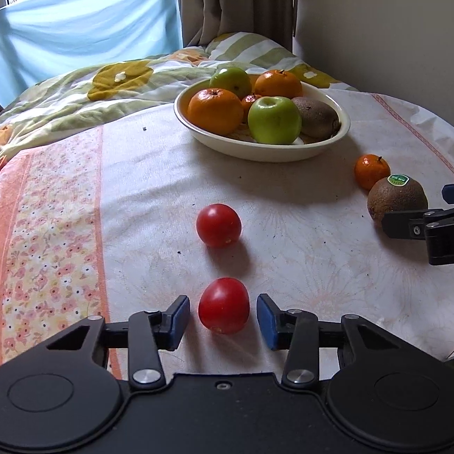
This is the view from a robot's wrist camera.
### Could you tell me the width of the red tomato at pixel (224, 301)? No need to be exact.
Around 28 mm.

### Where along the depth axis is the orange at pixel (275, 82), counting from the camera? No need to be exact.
Around 264 mm.

